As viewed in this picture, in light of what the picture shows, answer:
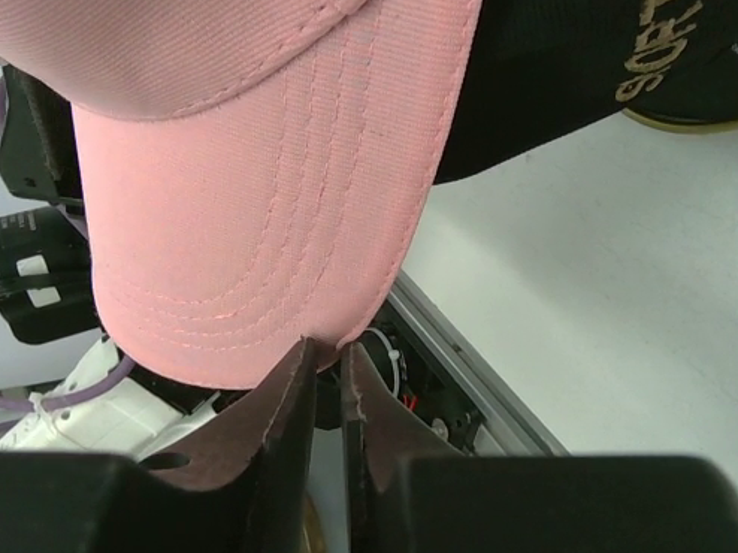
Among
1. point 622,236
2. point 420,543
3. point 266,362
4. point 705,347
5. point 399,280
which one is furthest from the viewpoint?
point 399,280

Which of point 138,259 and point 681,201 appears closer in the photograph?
point 138,259

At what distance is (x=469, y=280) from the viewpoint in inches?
15.48

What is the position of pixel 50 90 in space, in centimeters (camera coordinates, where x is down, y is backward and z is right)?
(-6.2, -19.3, -10.7)

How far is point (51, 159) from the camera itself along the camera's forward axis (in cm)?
21.1

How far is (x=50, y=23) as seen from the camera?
0.336 ft

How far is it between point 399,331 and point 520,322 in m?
0.135

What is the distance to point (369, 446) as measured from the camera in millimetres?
82

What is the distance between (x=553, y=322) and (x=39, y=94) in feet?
0.879

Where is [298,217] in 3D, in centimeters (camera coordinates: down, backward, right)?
(-1.4, -13.6, -1.6)

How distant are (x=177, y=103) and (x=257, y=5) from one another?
0.034 meters

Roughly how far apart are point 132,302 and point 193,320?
0.083ft

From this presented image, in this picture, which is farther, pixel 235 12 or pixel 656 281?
pixel 656 281

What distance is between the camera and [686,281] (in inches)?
10.12

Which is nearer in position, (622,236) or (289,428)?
(289,428)

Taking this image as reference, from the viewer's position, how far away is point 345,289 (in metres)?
0.142

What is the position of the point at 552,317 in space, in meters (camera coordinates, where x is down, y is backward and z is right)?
(0.023, -0.331, 0.103)

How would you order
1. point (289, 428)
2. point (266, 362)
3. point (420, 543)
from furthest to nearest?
point (266, 362) > point (289, 428) > point (420, 543)

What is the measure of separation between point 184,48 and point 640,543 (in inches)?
4.38

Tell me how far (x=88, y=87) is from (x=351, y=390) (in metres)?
0.085

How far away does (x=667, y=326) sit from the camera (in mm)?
267

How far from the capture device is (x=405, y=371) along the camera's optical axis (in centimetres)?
45.3

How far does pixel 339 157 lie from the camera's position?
12.4 cm
